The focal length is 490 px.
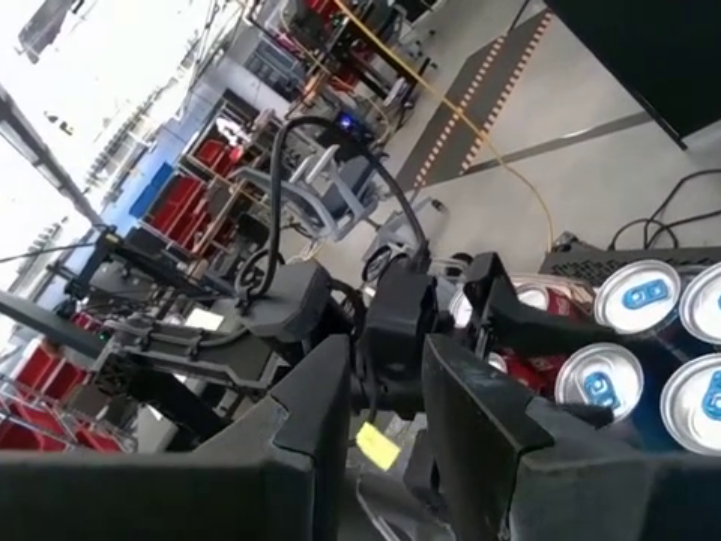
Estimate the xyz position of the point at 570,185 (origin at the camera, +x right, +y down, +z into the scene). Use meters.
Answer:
(0.887, -0.360, 2.129)

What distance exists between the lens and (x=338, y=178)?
8.469ft

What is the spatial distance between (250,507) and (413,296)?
0.855 feet

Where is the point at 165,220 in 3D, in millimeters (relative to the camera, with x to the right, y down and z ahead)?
(-1903, -489, 4683)

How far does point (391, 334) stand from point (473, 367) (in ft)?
0.69

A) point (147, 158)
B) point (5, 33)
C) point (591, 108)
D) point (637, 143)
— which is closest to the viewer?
point (637, 143)

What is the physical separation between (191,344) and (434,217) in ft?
8.60

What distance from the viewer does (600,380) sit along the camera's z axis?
11.37 inches

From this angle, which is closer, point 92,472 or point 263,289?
point 92,472

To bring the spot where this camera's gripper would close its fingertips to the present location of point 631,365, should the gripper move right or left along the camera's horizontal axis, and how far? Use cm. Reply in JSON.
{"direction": "right", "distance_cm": 14.4}

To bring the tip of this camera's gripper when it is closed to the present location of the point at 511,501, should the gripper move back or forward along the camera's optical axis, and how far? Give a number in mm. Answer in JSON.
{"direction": "back", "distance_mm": 40}

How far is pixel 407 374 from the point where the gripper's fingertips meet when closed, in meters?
0.21

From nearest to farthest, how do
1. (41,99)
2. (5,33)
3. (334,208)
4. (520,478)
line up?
(520,478)
(334,208)
(5,33)
(41,99)

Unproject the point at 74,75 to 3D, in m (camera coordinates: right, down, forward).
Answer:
(-2.356, -1.599, 3.884)

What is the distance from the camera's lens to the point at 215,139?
4901 millimetres

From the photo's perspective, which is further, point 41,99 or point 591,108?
point 41,99

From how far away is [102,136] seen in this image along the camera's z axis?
4443 mm

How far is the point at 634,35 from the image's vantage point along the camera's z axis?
1.43m

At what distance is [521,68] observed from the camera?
318.5 cm

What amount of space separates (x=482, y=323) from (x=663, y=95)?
5.290ft

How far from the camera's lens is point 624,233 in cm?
173.1

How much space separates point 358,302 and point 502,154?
2616 millimetres

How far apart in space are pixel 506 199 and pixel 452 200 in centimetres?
47.5

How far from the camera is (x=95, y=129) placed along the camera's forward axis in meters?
4.39

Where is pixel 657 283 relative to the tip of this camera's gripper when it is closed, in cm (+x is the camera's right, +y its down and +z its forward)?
(17.0, -1.1, 18.8)

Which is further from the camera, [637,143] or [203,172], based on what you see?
[203,172]

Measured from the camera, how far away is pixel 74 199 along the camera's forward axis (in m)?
4.01
